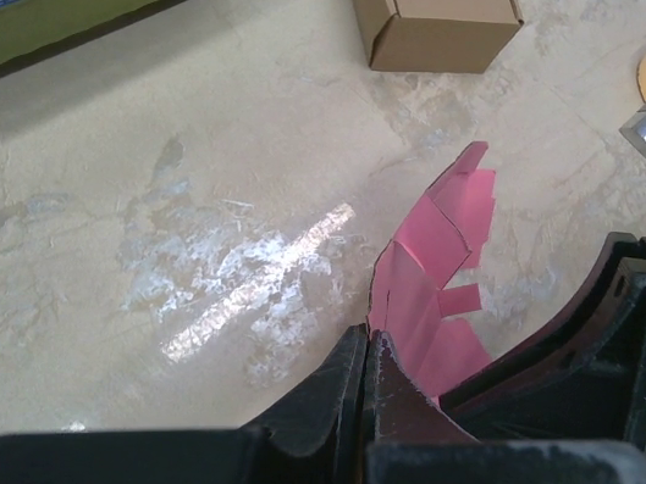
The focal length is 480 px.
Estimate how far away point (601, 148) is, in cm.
44.7
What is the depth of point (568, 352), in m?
0.178
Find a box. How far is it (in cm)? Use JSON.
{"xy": [429, 17], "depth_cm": 33.6}
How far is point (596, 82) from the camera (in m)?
0.470
